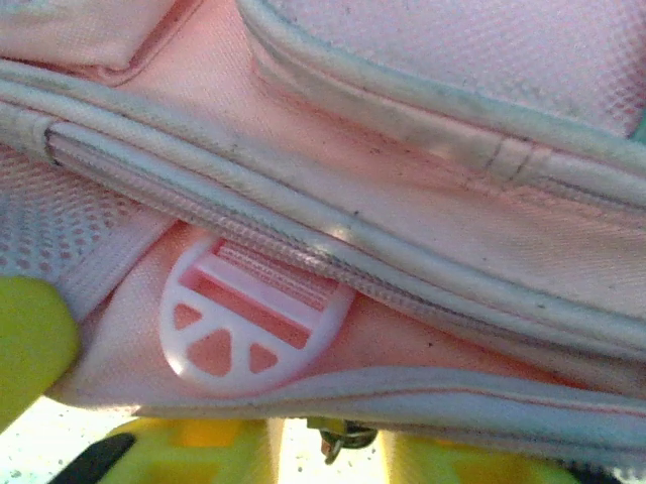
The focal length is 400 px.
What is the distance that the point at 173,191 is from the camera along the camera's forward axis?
7.3 centimetres

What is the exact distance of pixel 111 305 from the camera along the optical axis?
72 mm

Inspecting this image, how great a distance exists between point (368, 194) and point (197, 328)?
0.125ft

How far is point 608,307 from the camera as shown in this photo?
0.207 ft

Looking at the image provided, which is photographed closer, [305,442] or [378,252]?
[378,252]

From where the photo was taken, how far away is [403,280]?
0.067m

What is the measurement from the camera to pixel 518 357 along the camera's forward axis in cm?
6.6

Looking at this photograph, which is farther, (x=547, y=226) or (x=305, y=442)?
(x=305, y=442)

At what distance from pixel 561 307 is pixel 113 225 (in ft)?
0.269

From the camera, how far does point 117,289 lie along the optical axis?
73mm

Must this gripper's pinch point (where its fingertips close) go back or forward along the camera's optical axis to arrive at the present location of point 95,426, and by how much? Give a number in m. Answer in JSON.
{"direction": "forward", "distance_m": 0.079}

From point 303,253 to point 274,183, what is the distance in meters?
0.014

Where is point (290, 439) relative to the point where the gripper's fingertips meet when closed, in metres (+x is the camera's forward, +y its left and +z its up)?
(0.069, 0.016, -0.045)

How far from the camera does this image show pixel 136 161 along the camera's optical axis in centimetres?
7.4

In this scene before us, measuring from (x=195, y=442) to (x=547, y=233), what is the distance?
0.068 metres

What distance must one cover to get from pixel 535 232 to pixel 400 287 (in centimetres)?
2.6

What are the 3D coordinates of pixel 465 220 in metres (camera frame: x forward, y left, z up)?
(0.069, -0.025, 0.005)

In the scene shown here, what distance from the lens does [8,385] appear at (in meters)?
0.056

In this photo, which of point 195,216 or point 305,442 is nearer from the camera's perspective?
point 195,216

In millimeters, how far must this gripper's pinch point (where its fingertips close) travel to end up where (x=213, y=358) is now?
37

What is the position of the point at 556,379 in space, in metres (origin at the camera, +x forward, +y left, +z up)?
(0.065, -0.039, -0.022)

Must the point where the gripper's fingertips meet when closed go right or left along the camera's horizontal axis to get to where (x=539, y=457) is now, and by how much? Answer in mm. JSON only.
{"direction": "right", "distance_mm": 30}

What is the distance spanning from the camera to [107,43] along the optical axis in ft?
0.272

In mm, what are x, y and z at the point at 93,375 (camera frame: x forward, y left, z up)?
(67, 40, -22)

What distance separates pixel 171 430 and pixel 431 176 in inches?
2.53
